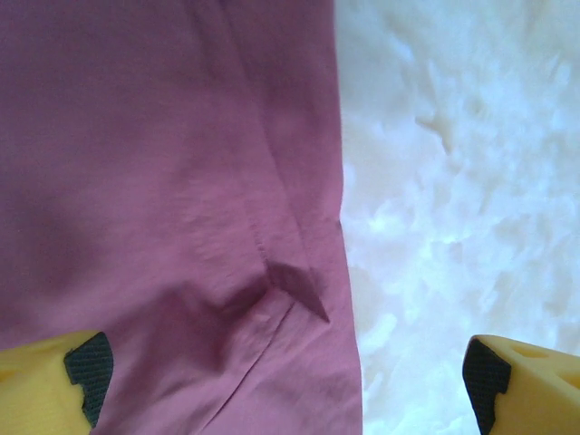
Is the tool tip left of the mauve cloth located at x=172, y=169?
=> no
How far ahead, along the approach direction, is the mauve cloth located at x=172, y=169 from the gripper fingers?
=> 53 millimetres
